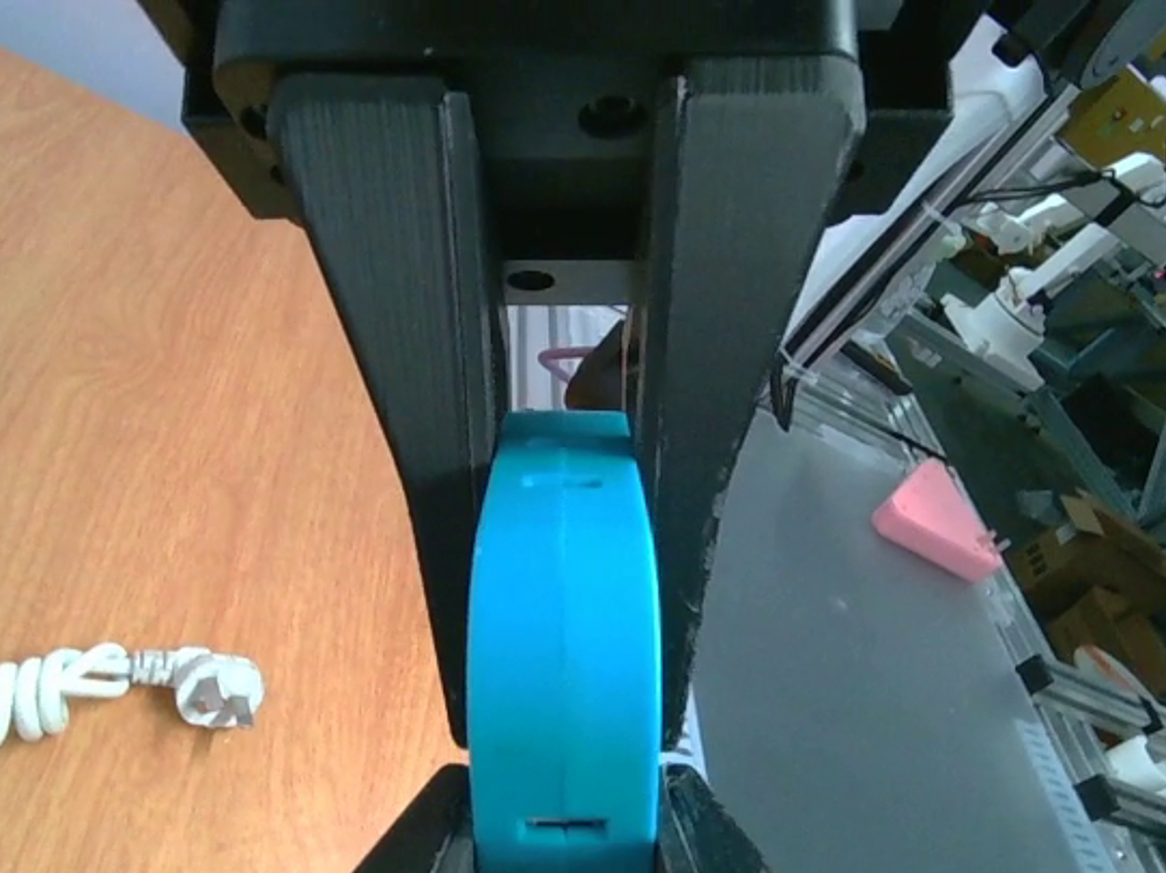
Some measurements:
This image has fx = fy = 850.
[request] Tell me how wide the plug located at column 220, row 689 is.
[reply] approximately 3.4 cm
